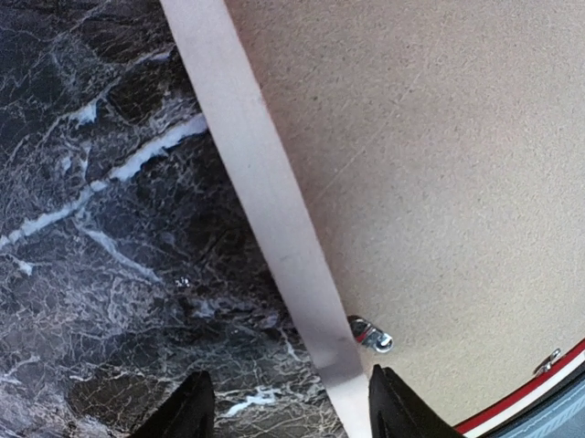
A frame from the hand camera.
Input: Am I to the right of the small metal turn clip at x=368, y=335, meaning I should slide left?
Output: No.
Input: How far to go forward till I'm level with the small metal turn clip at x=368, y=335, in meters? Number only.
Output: 0.015
